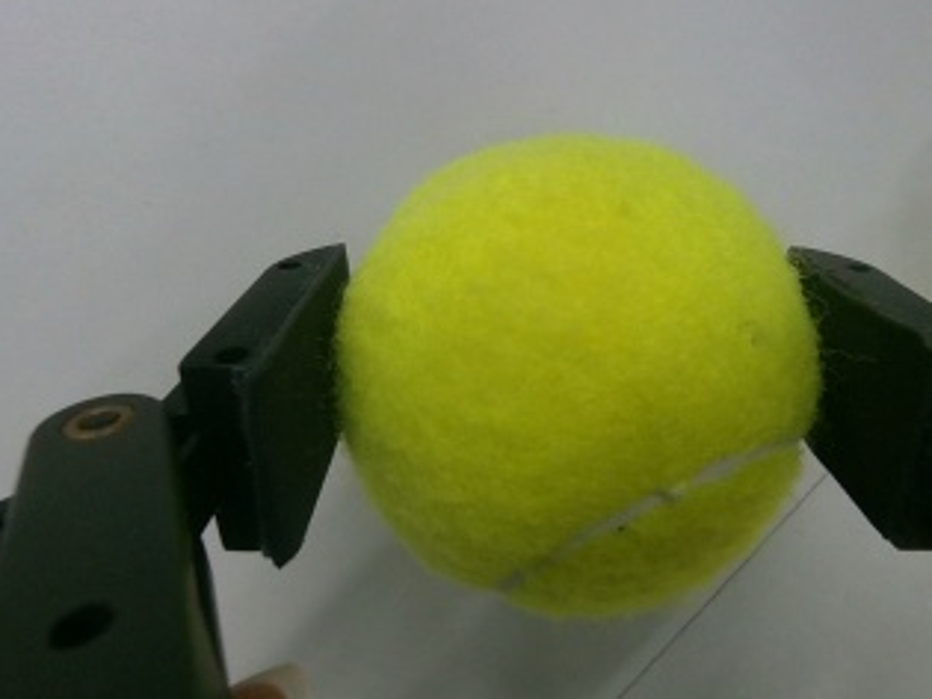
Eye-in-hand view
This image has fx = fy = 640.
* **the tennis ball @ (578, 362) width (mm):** 68
